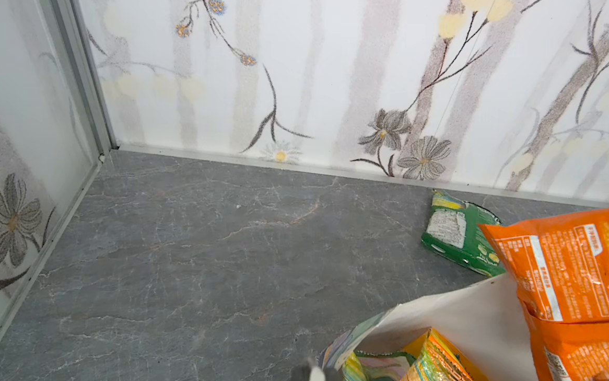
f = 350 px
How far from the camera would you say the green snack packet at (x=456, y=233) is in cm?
55.4 cm
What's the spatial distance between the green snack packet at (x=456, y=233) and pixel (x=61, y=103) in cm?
62.9 cm
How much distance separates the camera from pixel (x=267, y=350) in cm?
43.2 cm
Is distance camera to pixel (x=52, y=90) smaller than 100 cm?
yep
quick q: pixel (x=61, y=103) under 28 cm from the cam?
nope
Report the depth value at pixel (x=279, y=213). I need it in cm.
57.5 cm
